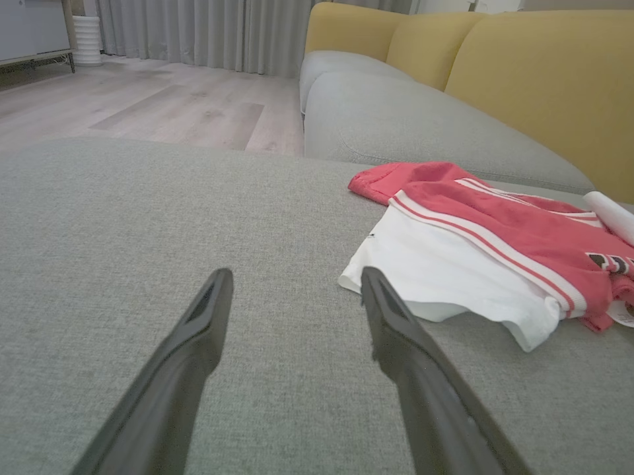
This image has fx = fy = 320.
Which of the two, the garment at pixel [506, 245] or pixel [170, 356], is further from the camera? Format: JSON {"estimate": "garment at pixel [506, 245]"}
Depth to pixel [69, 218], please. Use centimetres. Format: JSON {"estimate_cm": 22.8}
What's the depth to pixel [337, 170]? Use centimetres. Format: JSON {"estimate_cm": 37.7}
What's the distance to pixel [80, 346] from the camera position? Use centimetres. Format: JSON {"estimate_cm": 14.7}
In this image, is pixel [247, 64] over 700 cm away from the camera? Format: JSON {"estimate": false}
